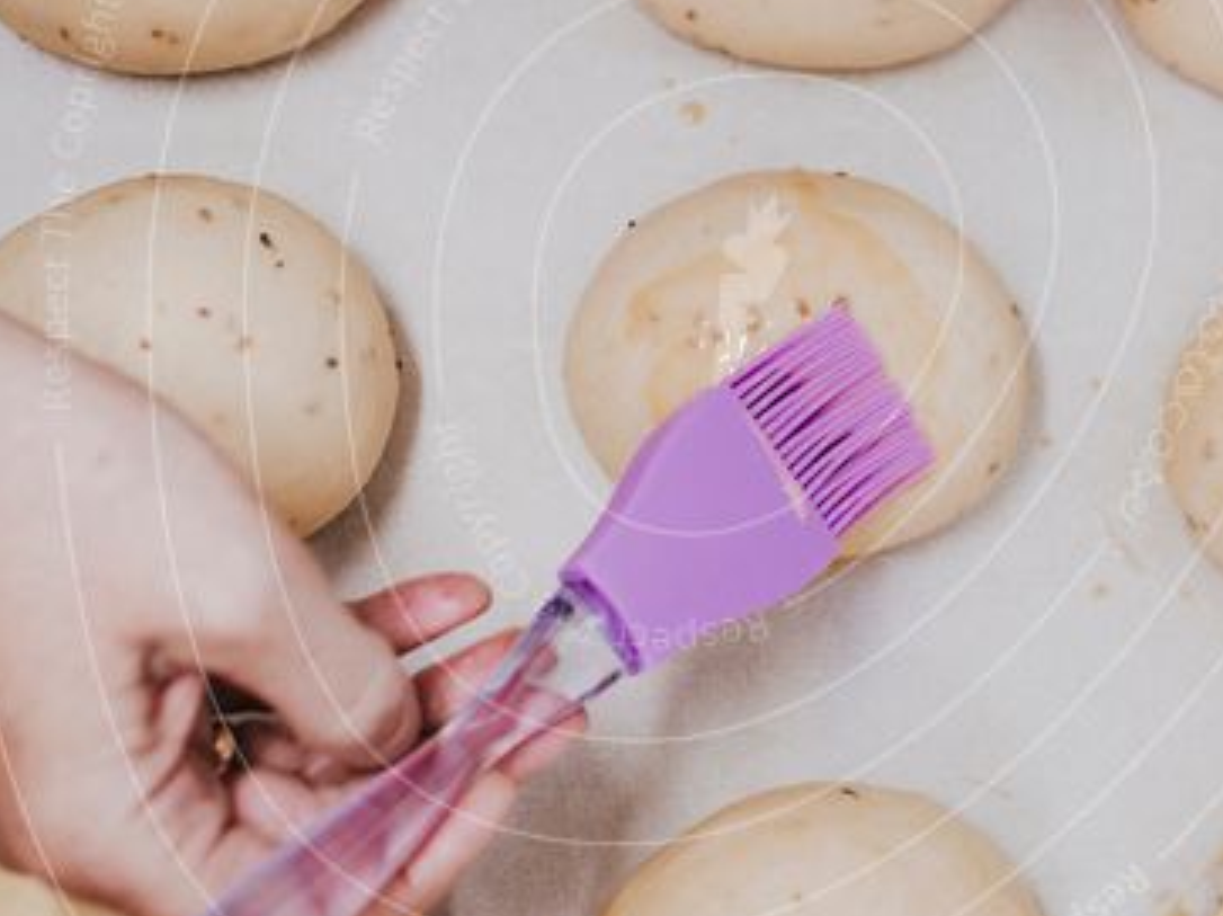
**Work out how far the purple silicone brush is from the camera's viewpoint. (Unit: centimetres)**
Maybe 60.2 centimetres.

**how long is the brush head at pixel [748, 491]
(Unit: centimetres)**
around 6.1 centimetres

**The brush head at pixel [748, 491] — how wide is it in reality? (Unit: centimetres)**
3.5 centimetres, roughly.

